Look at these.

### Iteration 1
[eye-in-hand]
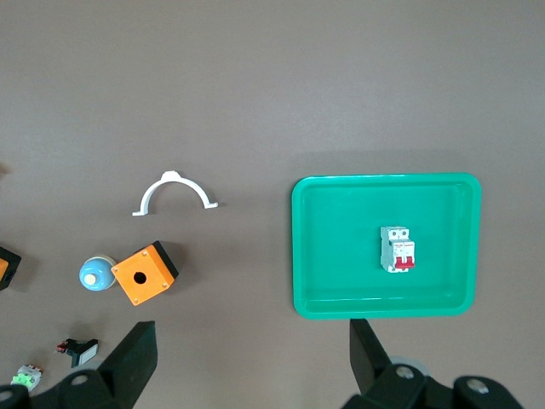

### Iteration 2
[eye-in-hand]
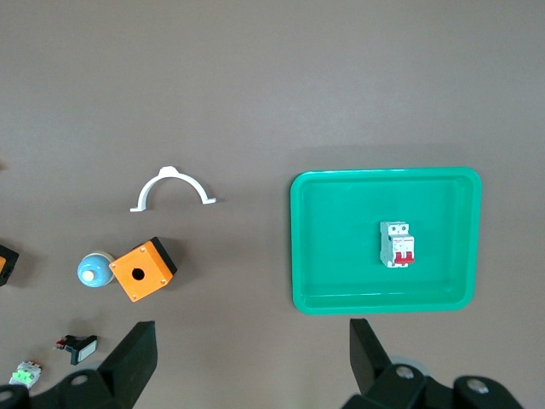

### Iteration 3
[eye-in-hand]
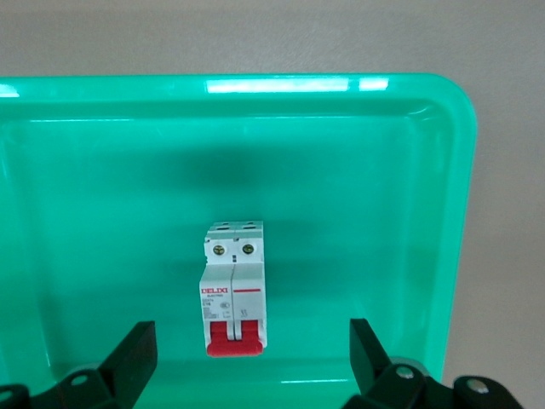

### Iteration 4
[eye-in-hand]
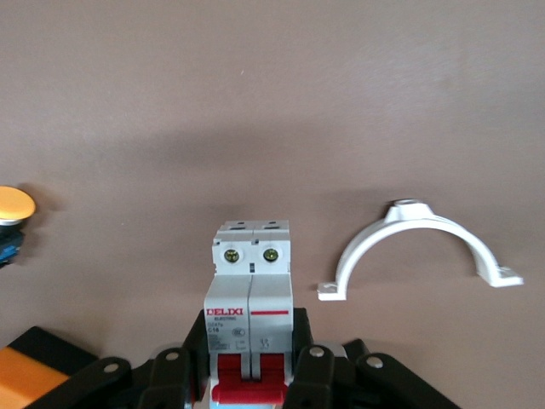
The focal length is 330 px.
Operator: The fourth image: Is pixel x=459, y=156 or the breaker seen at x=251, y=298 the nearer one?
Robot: the breaker seen at x=251, y=298
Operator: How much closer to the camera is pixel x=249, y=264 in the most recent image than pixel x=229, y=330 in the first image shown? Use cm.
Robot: 48.8 cm
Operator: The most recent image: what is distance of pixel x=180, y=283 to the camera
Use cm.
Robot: around 29.9 cm
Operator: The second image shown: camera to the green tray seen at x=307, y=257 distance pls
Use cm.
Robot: around 61.6 cm
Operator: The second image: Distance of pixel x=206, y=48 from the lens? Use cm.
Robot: around 55.2 cm
